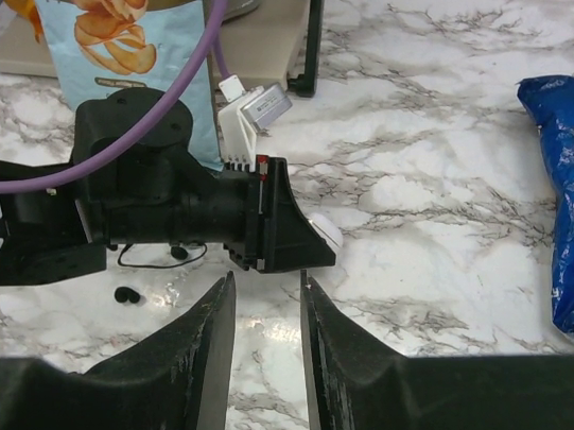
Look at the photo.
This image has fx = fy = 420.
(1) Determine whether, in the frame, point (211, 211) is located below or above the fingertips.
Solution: Above
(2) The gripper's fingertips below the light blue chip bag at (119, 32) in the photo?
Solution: Yes
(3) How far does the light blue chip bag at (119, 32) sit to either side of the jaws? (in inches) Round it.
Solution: Left 6 in
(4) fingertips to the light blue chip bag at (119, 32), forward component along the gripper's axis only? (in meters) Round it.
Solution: 0.34 m
